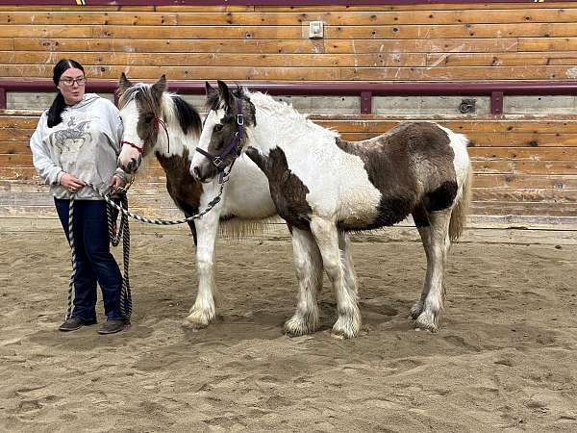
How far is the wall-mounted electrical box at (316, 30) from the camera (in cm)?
751.2
